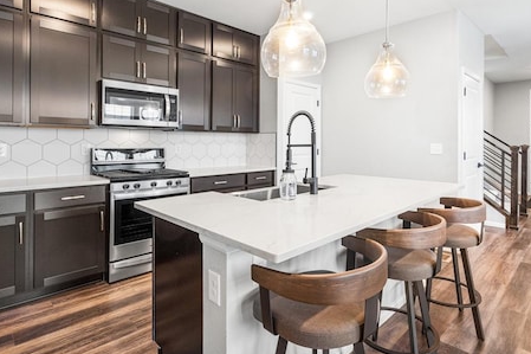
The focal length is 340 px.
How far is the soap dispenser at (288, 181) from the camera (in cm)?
204.7
